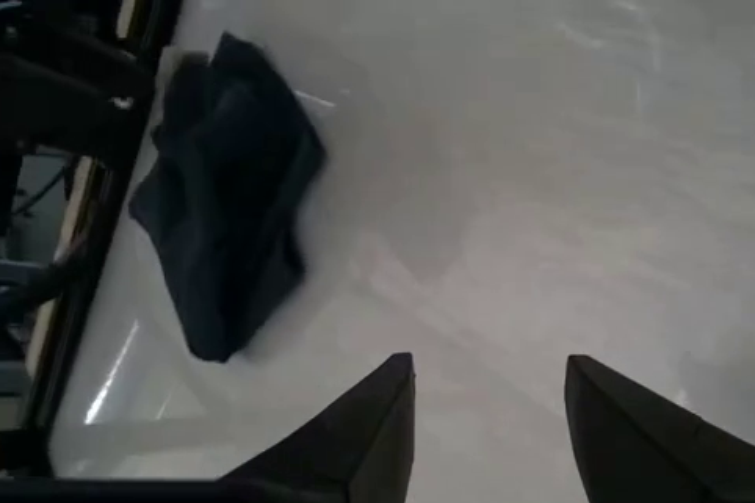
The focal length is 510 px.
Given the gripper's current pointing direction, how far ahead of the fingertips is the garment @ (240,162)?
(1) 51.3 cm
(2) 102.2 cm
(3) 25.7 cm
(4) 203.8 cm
(3)

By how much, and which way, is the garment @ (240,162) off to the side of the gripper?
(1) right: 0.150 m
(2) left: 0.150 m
(2)

